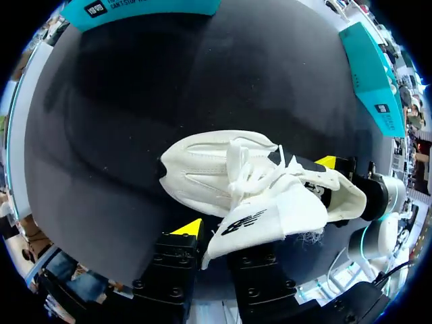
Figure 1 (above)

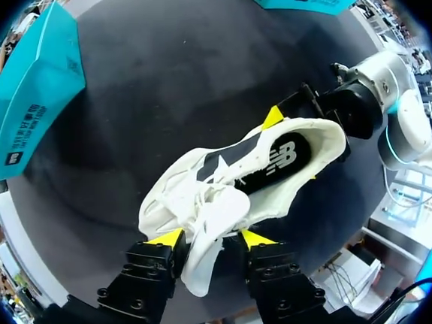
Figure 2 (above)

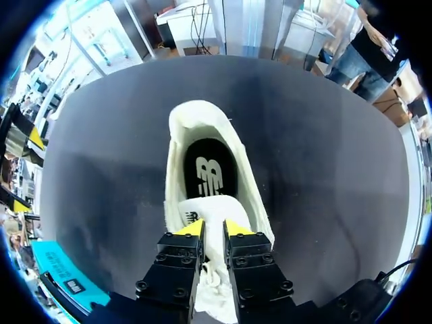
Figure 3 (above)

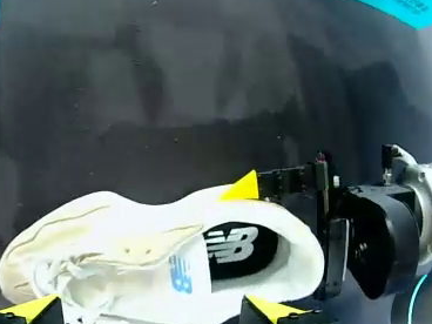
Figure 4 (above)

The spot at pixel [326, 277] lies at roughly 19 centimetres from the camera.
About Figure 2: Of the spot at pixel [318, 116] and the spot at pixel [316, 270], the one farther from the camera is the spot at pixel [316, 270].
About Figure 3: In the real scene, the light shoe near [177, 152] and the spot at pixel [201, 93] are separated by 17 centimetres, point to point.
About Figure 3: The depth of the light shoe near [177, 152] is 13 centimetres.
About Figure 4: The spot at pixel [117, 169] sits 22 centimetres from the camera.
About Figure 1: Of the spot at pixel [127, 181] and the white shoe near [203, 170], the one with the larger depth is the spot at pixel [127, 181].
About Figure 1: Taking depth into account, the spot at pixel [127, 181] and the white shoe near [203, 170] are 14 centimetres apart.
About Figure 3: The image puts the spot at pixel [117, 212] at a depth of 21 centimetres.
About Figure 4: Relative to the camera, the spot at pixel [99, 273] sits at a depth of 14 centimetres.
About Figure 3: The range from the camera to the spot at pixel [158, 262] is 6 centimetres.
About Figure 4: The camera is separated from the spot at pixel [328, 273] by 19 centimetres.
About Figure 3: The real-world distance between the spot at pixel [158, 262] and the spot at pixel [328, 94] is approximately 41 centimetres.
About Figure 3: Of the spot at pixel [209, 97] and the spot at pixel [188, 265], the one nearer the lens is the spot at pixel [188, 265].
